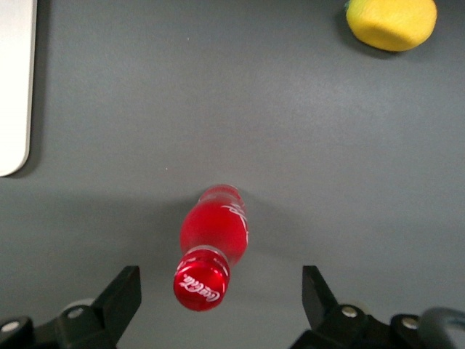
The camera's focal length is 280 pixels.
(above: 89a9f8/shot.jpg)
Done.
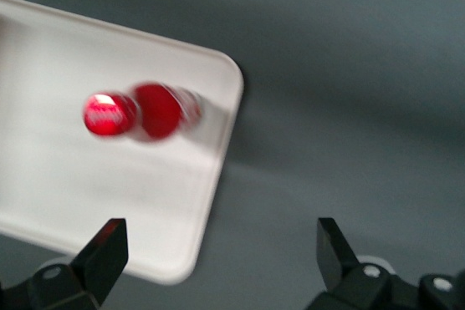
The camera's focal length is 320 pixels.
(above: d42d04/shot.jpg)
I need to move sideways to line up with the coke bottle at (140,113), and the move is 5.7 cm left.
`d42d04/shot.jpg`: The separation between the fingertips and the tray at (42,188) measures 31.5 cm.
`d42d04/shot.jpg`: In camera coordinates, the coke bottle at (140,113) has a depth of 21.7 cm.
